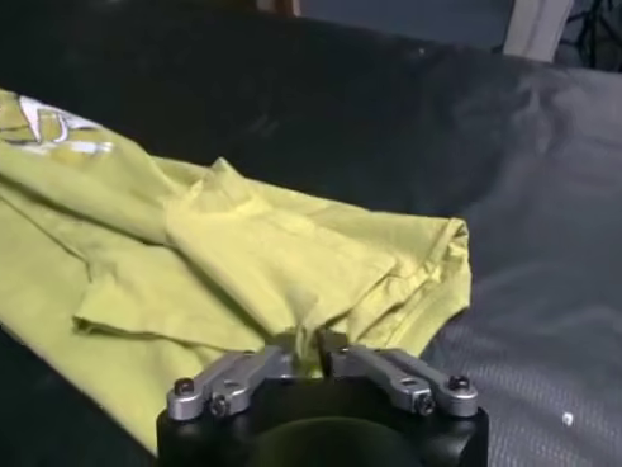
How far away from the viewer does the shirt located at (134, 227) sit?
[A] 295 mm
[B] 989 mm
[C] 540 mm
A

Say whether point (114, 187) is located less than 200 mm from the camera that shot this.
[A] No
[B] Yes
A

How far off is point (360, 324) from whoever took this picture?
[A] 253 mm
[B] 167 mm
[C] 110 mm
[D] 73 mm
A

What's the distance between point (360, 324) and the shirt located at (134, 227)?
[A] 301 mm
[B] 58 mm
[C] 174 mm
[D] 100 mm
C

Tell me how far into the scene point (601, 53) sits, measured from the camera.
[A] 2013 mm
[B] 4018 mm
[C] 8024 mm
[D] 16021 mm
A

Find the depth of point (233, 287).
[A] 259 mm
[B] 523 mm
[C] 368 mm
A

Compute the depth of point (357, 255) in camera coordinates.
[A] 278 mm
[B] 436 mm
A

